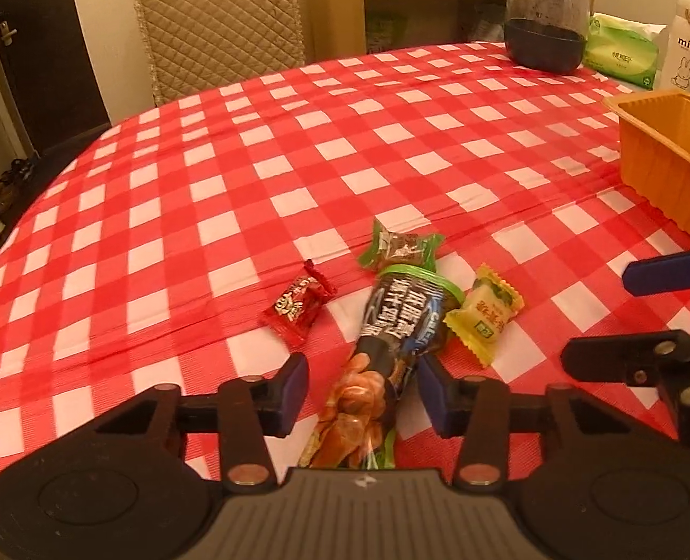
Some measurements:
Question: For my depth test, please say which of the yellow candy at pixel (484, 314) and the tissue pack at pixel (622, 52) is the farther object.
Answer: the tissue pack

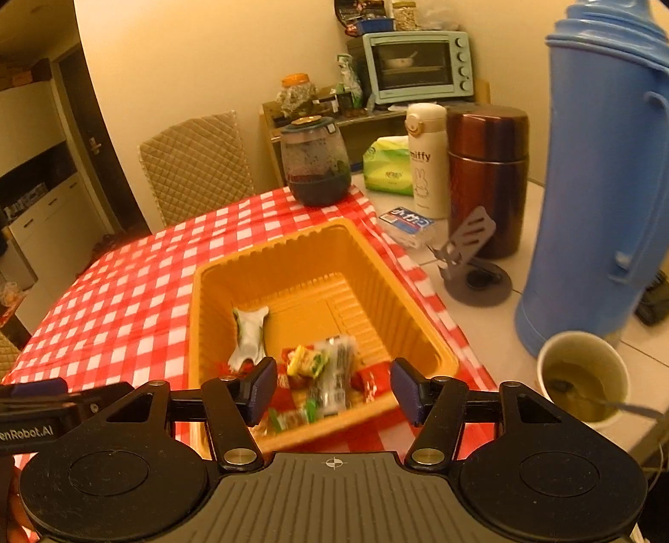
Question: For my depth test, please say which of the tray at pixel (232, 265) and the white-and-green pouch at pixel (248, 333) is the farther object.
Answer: the tray

